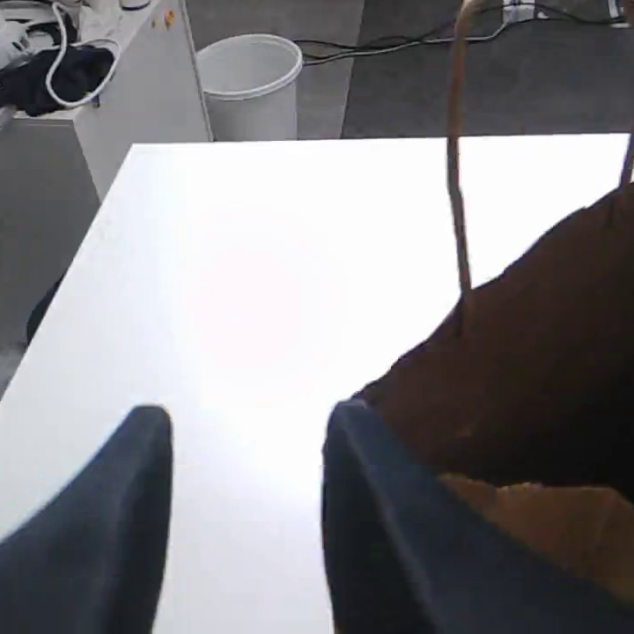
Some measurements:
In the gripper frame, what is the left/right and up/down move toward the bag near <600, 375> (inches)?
It's 5.7 inches to the right and 3.0 inches down in the gripper's frame.

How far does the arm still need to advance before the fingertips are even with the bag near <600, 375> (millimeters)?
176 millimeters.

